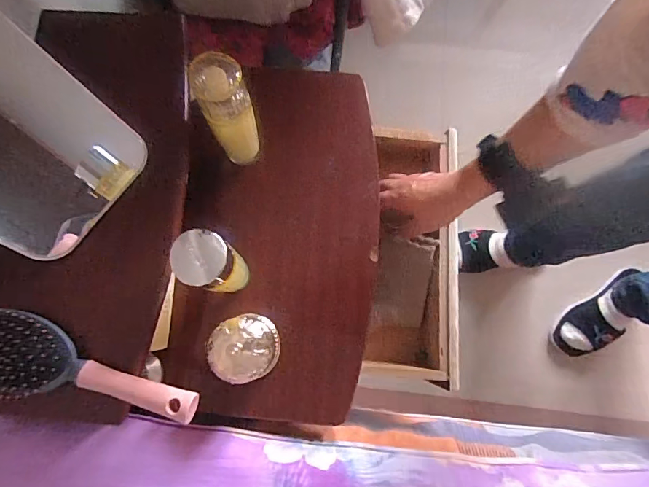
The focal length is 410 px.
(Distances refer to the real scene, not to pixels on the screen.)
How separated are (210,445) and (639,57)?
0.508 metres

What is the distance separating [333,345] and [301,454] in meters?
0.113

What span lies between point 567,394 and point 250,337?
39.04 inches

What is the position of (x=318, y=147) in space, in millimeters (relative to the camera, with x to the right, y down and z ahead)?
(-8, -118, 504)

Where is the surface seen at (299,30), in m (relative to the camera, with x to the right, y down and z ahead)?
(-0.043, -0.354, 0.672)

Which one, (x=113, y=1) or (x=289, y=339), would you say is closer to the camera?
(x=289, y=339)

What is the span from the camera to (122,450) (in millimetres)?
400

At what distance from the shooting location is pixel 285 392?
1.489ft

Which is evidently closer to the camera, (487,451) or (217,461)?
(217,461)

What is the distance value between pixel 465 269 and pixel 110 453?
78.4cm

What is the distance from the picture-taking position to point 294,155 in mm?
500

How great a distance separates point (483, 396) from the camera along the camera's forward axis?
1076 millimetres

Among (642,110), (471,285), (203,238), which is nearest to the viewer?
(203,238)

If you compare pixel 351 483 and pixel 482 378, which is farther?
pixel 482 378

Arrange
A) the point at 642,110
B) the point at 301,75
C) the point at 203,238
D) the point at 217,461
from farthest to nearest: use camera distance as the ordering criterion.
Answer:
the point at 301,75, the point at 217,461, the point at 642,110, the point at 203,238

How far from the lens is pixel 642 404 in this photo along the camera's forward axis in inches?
40.41

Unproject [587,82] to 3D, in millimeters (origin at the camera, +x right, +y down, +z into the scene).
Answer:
(223, -138, 364)

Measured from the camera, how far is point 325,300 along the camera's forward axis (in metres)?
0.483

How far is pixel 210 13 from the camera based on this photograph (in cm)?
64.7

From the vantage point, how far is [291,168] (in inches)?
19.59

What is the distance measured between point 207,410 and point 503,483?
0.312 meters

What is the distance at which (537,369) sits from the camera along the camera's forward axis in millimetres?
1091
